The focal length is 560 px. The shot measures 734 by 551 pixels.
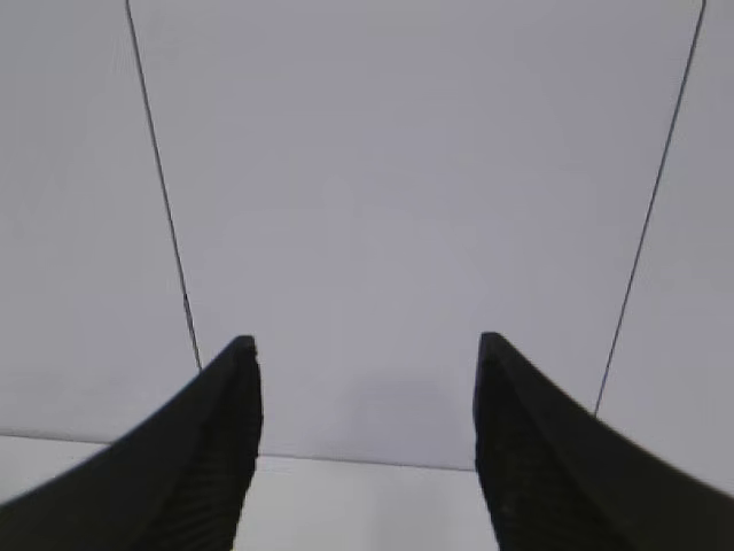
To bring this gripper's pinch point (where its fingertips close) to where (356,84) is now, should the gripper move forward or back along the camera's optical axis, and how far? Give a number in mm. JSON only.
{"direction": "forward", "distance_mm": 293}

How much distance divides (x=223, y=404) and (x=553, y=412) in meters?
0.05

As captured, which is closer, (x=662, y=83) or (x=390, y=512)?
(x=662, y=83)

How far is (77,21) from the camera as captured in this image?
1.356 ft

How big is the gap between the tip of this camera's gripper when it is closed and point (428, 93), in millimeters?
326

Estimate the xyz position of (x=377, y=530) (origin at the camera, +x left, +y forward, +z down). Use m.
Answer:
(-0.008, 0.536, 0.261)

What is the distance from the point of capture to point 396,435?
584mm

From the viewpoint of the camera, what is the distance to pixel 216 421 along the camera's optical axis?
0.09 metres

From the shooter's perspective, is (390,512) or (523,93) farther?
(390,512)

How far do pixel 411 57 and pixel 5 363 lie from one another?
0.54 metres

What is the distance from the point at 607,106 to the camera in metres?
0.40

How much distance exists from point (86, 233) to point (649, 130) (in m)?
0.47

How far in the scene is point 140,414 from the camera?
24.45 inches

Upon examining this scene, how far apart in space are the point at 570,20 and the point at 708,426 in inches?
15.73

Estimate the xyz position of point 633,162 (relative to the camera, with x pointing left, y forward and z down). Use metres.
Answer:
(-0.194, 0.417, -0.068)

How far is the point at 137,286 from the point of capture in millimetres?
531

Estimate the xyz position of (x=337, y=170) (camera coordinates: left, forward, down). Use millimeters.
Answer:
(26, 449, -67)

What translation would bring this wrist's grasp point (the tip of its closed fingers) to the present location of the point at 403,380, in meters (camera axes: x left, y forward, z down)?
(-0.034, 0.426, 0.097)

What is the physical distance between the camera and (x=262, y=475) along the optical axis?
598mm

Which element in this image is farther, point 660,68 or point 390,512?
point 390,512

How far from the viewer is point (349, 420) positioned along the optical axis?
583 millimetres

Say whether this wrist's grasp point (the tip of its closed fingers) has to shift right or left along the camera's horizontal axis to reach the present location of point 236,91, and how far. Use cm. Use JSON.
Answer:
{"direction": "left", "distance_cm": 9.9}

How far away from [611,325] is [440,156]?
0.696 feet

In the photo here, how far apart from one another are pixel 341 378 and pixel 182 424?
0.48 m

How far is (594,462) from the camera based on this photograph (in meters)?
0.07
